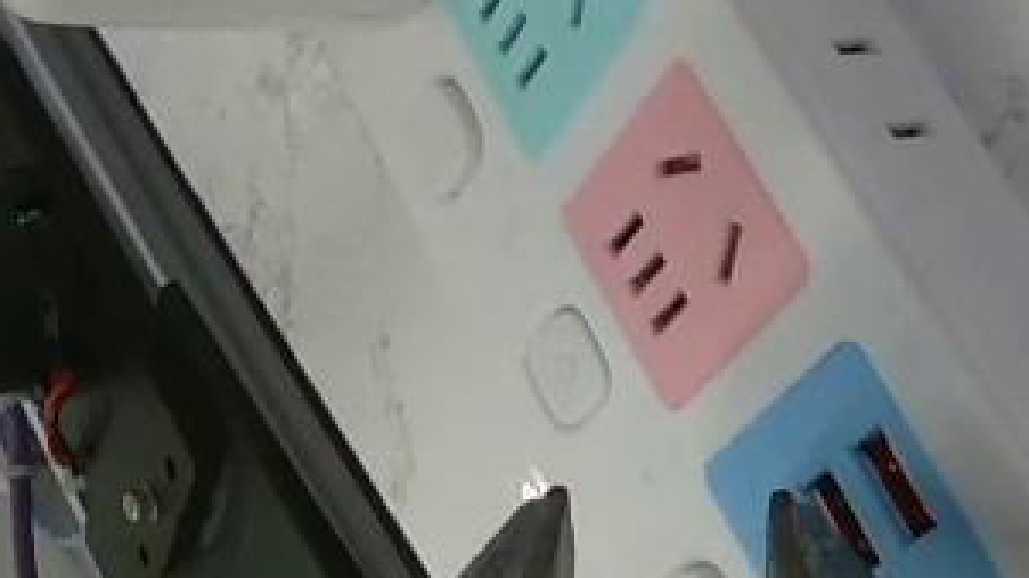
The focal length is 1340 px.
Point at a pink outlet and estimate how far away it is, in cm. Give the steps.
Location: (685, 241)
Edges: (619, 136), (744, 344)
Span in the image = √((744 − 619)² + (344 − 136)²) = 243 px
Actual span ≈ 3.2 cm
Depth = focal length × actual span / span in the image = 1340 × 3.2 / 243 = 17.6 cm
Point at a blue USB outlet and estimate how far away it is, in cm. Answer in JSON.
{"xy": [859, 497], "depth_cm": 15.8}
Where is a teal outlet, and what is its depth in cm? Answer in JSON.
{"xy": [538, 1], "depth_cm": 18.2}
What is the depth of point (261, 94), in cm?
30.8
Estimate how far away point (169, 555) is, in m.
0.369
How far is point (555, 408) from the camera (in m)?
0.193
